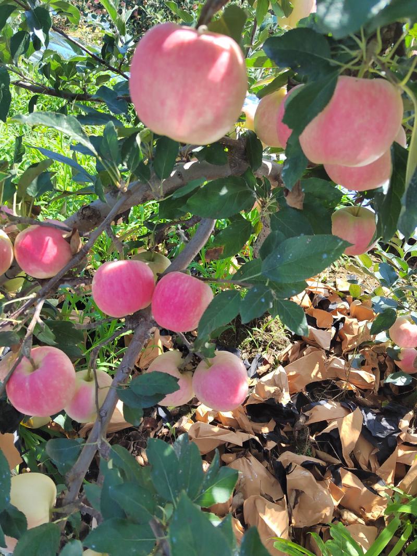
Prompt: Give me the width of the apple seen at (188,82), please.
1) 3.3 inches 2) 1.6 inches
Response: 1) 3.3 inches

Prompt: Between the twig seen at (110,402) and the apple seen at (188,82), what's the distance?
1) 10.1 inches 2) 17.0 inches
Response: 2) 17.0 inches

